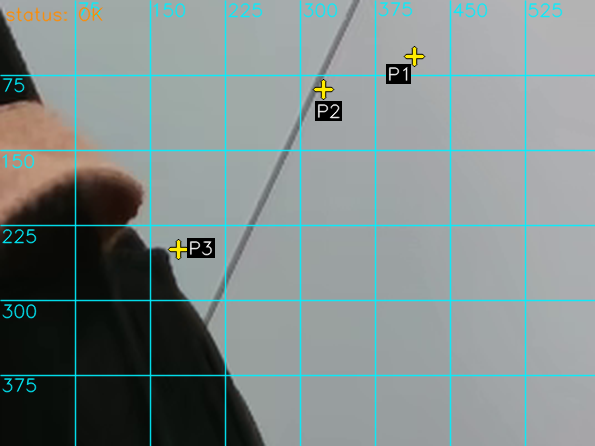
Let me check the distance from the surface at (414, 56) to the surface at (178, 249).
Around 13.6 cm.
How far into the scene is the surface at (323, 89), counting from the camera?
Around 62.7 cm.
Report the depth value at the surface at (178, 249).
Around 61.0 cm.
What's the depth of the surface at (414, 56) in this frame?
Around 62.0 cm.
